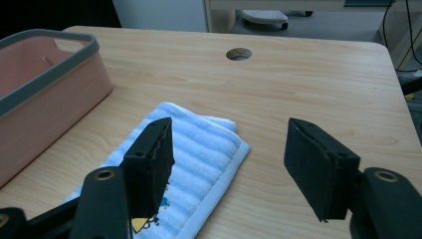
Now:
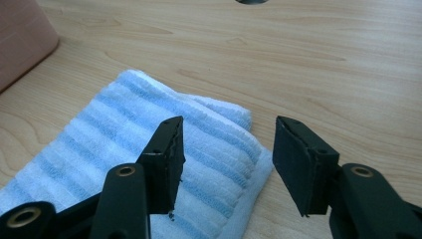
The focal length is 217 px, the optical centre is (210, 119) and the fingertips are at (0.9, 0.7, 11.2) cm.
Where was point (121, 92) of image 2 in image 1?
[161, 114]
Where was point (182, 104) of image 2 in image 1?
[196, 119]
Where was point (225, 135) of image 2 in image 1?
[221, 134]
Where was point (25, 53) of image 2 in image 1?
[96, 95]
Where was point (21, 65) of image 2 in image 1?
[93, 102]
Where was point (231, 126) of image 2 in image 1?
[224, 129]
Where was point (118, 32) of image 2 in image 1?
[151, 80]
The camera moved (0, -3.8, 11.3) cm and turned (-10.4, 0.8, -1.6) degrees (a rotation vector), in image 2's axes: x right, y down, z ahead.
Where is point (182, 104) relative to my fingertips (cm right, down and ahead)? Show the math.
In image 1: (196, 119)
Lens distortion: small
Corrected for the turn = (196, 119) rotated by (10.4, -0.8, 1.6) degrees = (193, 79)
Shift in y = 79 − 104 = -25 px
Pixels from centre = 79 − 119 = -40 px
Depth = (focal length × move down − pixels from centre × move ahead) / shift = (217 × (-3.8) − (-40) × 11.3) / (-25) = (-824.6 − (-452)) / (-25) = -372.6 / (-25) = 14.9 cm
Right of the camera = (x − centre x) × depth / focal length = (182 − 210) × 14.9 / 217 = -1.9 cm
Down from the camera = (y − centre y) × depth / focal length = (104 − 119) × 14.9 / 217 = -1.0 cm
Offset = (right, down, depth) − fingertips = (-1.9, -1.0, 14.9) − (0.9, 0.7, 11.2) = (-2.8, -1.7, 3.7) cm
Is that point where the fingertips would close? no
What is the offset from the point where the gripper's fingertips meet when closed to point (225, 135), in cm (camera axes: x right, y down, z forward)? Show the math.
In image 1: (221, 134)
Lens distortion: small
Corrected for the turn = (221, 134) rotated by (10.4, -0.8, 1.6) degrees = (218, 95)
Shift in y = 95 − 135 = -40 px
Pixels from centre = 95 − 119 = -24 px
Depth = (focal length × move down − pixels from centre × move ahead) / shift = (217 × (-3.8) − (-24) × 11.3) / (-40) = (-824.6 − (-271.2)) / (-40) = -553.4 / (-40) = 13.8 cm
Right of the camera = (x − centre x) × depth / focal length = (225 − 210) × 13.8 / 217 = 1.0 cm
Down from the camera = (y − centre y) × depth / focal length = (135 − 119) × 13.8 / 217 = 1.0 cm
Offset = (right, down, depth) − fingertips = (1.0, 1.0, 13.8) − (0.9, 0.7, 11.2) = (0.1, 0.3, 2.6) cm
Is that point where the fingertips would close? no
